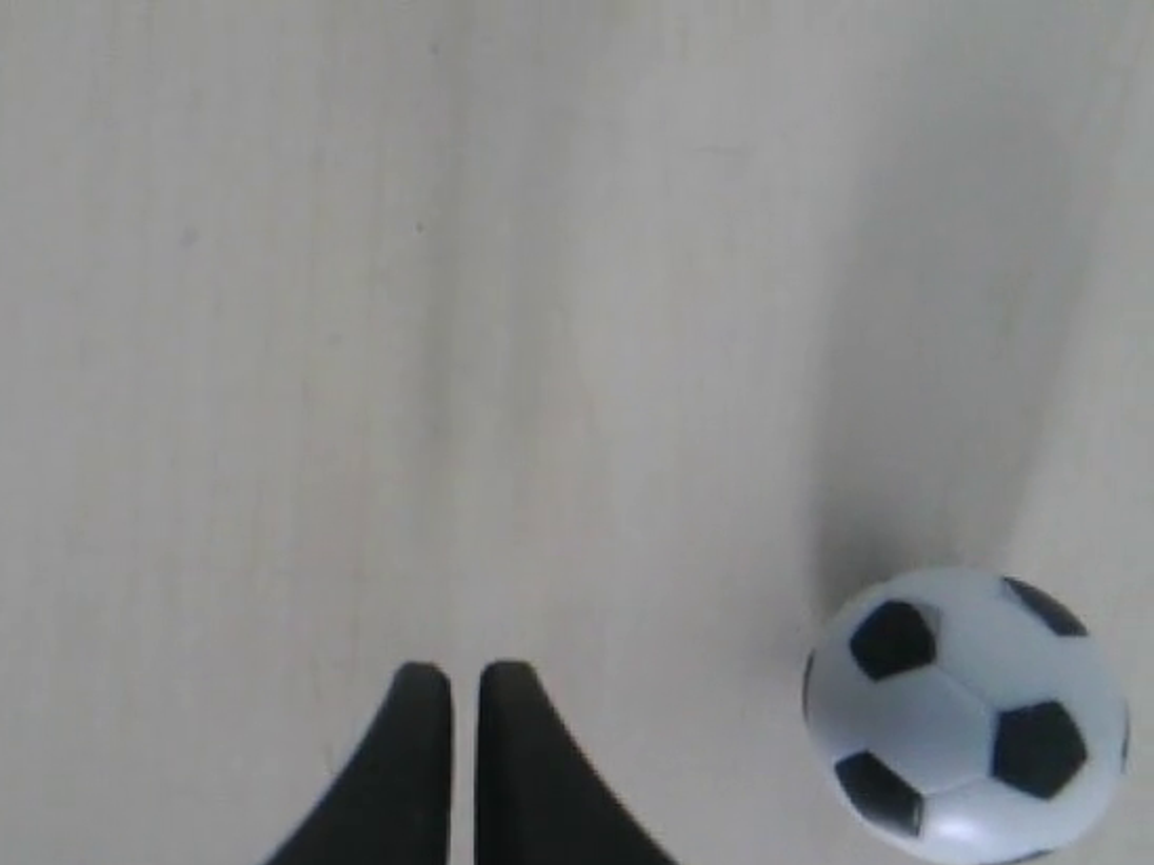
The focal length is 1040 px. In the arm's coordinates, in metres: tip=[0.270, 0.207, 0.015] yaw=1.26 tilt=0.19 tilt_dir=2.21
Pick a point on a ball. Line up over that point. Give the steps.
Ball: at (965, 706)
Where the gripper would land: (454, 667)
Gap right in the image ≈ 0.052 m
Gap up in the image ≈ 0.008 m (measured in the arm's xy plane; from this camera angle, the point appears below the landing spot)
Image right, in the arm's axes = (cos(yaw), sin(yaw)) = (cos(1.26), sin(1.26)) = (0.306, 0.952)
Image up, in the arm's axes = (-sin(yaw), cos(yaw)) = (-0.952, 0.306)
Move = gap right × image right + gap up × image up = 0.052 × (0.306, 0.952) + 0.008 × (-0.952, 0.306) = (0.008, 0.052) m
New position = tip + move = (0.270, 0.207) + (0.008, 0.052) = (0.278, 0.259) m
Distance to move = √(0.008² + 0.052²) = 0.053 m
Lined up before the move (within 0.02 m)? 0.053 ≥ 0.02, so no
